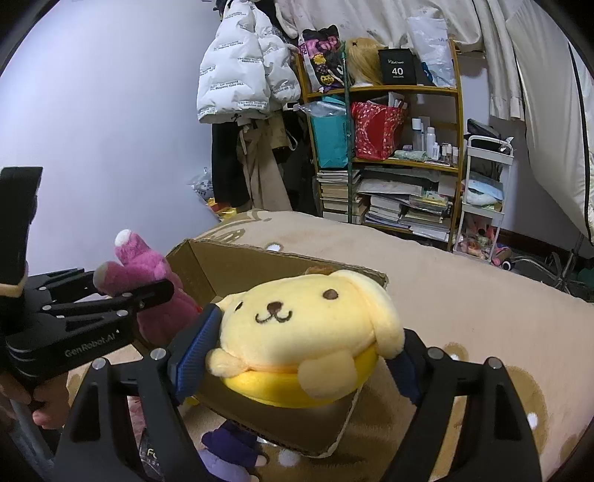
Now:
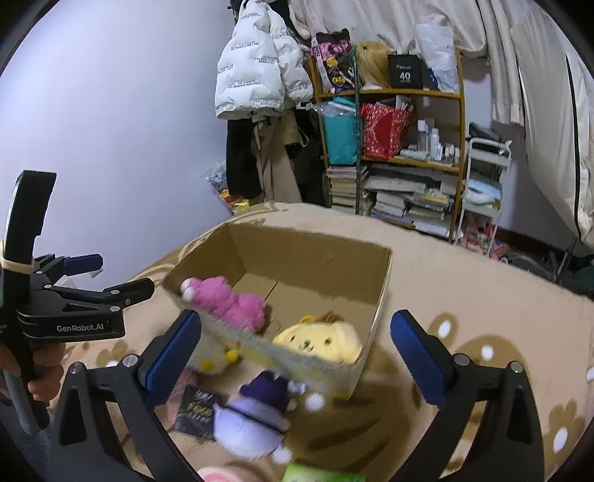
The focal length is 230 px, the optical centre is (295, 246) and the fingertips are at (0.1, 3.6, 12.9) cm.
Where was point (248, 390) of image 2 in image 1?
[210, 440]
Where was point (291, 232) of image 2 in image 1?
[260, 252]
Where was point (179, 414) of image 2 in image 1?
[141, 455]
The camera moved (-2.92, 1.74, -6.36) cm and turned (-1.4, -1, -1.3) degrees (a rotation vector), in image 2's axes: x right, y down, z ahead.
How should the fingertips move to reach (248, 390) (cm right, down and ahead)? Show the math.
Same point in image 1: (210, 440)
Lens distortion: too large to triangulate
Estimated depth ≈ 21.5 cm
Right of the camera ≈ -5.3 cm
Down from the camera ≈ 16.0 cm
From the fingertips = (right, down, depth) - fingertips = (-5.3, 16.0, 21.5) - (0.1, 3.6, 12.9) = (-5.4, 12.4, 8.6) cm
Between the fingers? no
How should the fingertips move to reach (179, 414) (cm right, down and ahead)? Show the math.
Same point in image 1: (141, 455)
Lens distortion: too large to triangulate
Estimated depth ≈ 17.8 cm
Right of the camera ≈ -12.8 cm
Down from the camera ≈ 18.6 cm
From the fingertips = (right, down, depth) - fingertips = (-12.8, 18.6, 17.8) - (0.1, 3.6, 12.9) = (-12.9, 15.0, 4.9) cm
Between the fingers? no
